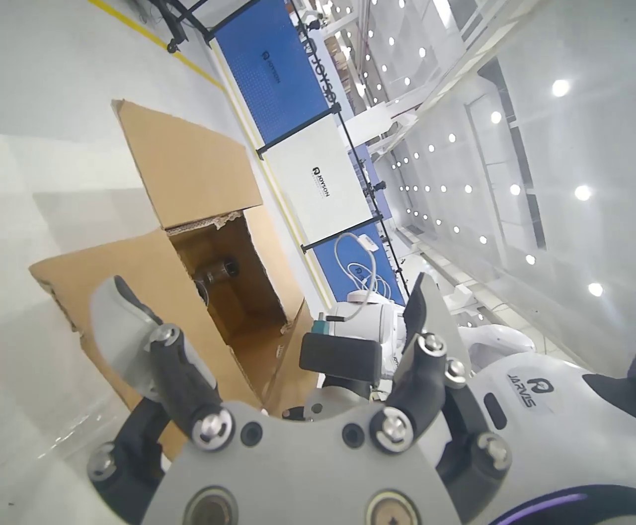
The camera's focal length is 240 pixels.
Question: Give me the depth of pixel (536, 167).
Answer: 4167 mm.

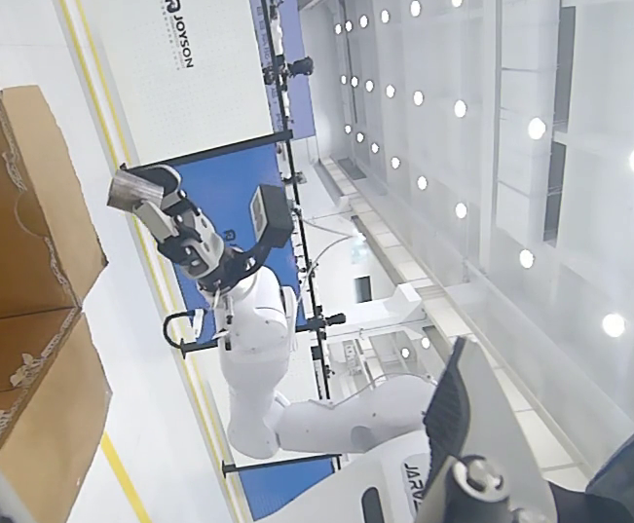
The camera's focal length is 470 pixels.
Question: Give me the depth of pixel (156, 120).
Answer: 2960 mm.

